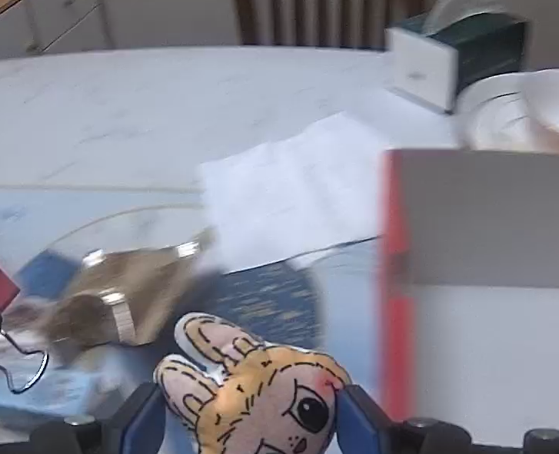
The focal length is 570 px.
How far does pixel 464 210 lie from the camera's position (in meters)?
0.34

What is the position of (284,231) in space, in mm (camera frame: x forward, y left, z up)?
(434, -4, -3)

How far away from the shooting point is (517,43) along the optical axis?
0.57 meters

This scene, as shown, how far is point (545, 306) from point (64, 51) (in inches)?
46.21

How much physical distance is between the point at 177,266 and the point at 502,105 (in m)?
0.32

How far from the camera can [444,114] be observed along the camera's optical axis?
1.827 ft

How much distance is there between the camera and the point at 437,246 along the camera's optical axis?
1.179 ft

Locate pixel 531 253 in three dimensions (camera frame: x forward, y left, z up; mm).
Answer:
(352, -166, -16)

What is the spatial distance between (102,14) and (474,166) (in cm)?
129.8

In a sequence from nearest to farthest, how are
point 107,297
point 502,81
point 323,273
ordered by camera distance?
point 107,297 → point 323,273 → point 502,81

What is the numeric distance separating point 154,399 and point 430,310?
27.1 centimetres

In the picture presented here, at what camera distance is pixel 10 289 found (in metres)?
0.21

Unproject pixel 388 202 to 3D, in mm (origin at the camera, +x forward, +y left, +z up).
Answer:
(289, -56, 13)

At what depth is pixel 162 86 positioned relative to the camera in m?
0.65

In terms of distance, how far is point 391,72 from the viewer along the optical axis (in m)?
0.59

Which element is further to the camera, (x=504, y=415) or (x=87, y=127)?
(x=87, y=127)

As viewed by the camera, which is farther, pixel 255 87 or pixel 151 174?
pixel 255 87

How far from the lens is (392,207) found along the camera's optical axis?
0.931ft

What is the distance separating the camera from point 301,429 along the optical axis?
0.14 meters

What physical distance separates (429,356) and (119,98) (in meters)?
0.47

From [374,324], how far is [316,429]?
0.765ft

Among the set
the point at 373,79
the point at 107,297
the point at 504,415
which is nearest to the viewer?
the point at 504,415

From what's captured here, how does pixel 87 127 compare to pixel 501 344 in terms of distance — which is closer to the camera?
pixel 501 344
